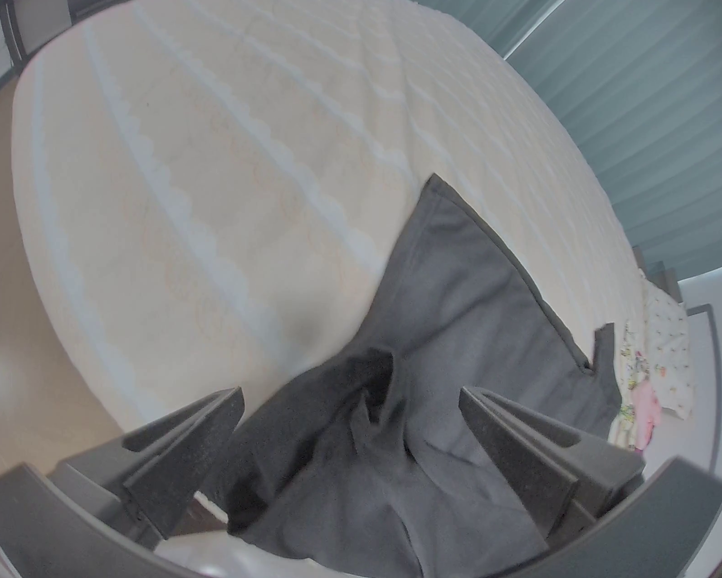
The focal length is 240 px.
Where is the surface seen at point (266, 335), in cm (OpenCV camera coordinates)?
(-4.9, 2.5, 11.7)

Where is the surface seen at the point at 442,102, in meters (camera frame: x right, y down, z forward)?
(0.110, -0.244, 0.249)

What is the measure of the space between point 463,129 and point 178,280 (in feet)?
1.089

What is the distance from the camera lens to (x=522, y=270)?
207 millimetres

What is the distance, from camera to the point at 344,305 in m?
0.139

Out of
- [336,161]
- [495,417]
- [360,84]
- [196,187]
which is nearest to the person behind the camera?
[495,417]

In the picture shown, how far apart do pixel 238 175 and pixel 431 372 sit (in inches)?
6.95

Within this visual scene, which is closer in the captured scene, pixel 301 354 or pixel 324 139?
pixel 301 354

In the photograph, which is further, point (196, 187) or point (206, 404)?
point (196, 187)

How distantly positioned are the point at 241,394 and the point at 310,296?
0.063 metres

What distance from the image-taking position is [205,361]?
102 millimetres

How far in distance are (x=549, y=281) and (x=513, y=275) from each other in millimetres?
105

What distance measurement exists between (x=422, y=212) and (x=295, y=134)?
113 mm

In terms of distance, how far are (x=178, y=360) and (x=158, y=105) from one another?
18.6 cm

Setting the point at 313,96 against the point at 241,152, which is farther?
the point at 313,96

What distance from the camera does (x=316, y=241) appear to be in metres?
0.140

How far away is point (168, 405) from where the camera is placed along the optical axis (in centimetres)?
9.0

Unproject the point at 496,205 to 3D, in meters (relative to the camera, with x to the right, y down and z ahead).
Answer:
(0.150, -0.090, 0.231)

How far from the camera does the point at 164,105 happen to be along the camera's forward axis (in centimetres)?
11.2

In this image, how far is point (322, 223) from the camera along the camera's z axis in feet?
0.473

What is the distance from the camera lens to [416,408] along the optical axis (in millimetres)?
137

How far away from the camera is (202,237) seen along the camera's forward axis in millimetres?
113

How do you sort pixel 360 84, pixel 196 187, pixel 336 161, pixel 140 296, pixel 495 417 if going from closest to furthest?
1. pixel 495 417
2. pixel 140 296
3. pixel 196 187
4. pixel 336 161
5. pixel 360 84
